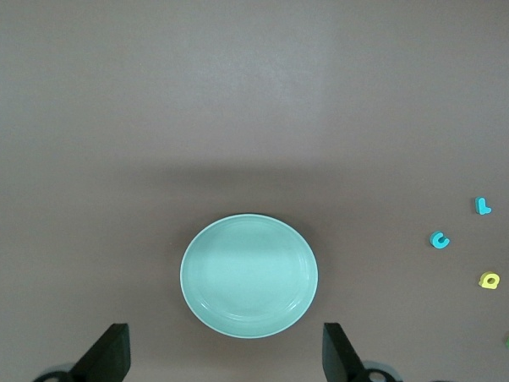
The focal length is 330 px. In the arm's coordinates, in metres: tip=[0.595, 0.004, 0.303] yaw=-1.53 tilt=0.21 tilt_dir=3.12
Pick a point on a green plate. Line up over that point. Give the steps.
Green plate: at (249, 274)
Going straight down, the gripper lands at: (242, 186)
Error right in the picture ≈ 0.008 m
Error up in the picture ≈ -0.133 m
Picture right, in the arm's axes = (cos(yaw), sin(yaw)) = (cos(-1.53), sin(-1.53)) = (0.041, -0.999)
Picture up, in the arm's axes = (-sin(yaw), cos(yaw)) = (0.999, 0.041)
Move = error right × picture right + error up × picture up = 0.008 × (0.041, -0.999) + (-0.133) × (0.999, 0.041) = (-0.133, -0.013) m
New position = tip + move = (0.595, 0.004) + (-0.133, -0.013) = (0.462, -0.009) m
Length of the move = √((-0.133)² + (-0.013)²) = 0.134 m
Already lined up (within 0.02 m)? 0.134 ≥ 0.02, so no
